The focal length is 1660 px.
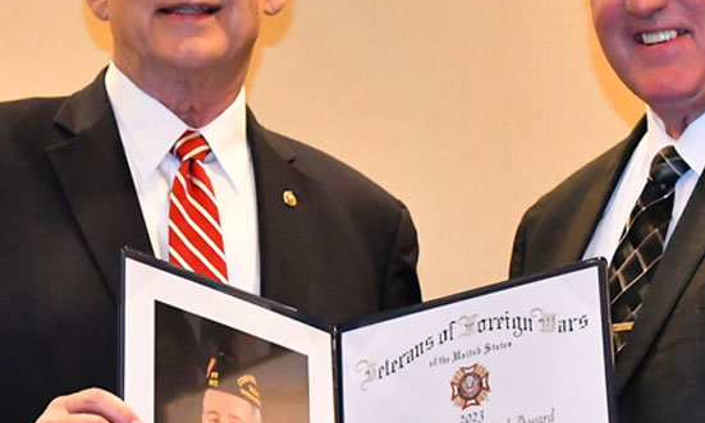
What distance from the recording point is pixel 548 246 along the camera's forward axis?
10.8 feet

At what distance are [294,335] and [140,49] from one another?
769 millimetres

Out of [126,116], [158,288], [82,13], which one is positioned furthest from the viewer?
[82,13]

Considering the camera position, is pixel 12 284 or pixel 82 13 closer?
pixel 12 284

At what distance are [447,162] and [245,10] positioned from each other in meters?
1.22

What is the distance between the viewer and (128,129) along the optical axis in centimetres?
314

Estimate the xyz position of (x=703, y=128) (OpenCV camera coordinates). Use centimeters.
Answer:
(62, -15, 295)

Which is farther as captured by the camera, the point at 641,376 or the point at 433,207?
the point at 433,207

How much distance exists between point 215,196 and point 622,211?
768 millimetres

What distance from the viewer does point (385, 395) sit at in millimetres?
2694

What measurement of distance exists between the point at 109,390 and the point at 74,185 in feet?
1.25

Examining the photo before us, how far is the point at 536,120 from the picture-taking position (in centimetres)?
437

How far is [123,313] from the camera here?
2455 mm

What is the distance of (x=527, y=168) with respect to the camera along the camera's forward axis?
4352mm

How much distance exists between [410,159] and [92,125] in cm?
137

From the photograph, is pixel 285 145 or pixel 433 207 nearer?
pixel 285 145

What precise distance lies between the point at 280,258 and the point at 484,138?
1373 millimetres

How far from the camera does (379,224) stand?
341 centimetres

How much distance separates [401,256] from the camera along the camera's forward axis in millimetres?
3407

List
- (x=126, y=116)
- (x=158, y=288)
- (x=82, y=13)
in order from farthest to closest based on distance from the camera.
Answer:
(x=82, y=13)
(x=126, y=116)
(x=158, y=288)

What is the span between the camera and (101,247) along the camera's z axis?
292cm

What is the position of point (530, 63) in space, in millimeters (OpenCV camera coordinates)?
(470, -392, 4377)

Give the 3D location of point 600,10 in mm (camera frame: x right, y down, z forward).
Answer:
(455, -368, 3039)
